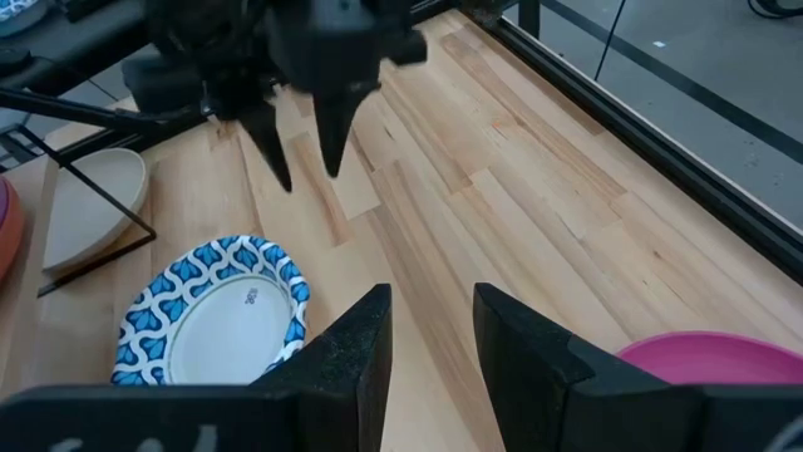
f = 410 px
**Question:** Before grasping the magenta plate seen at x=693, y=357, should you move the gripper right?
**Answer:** Yes

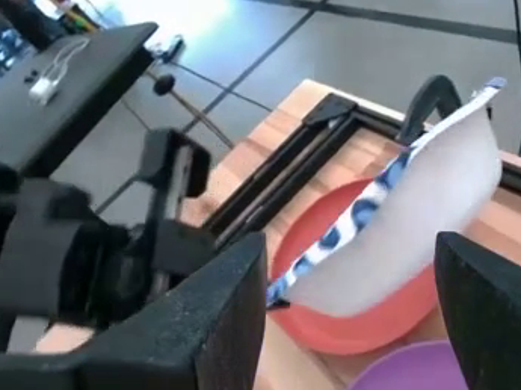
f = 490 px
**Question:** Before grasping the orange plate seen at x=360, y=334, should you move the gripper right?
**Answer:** Yes

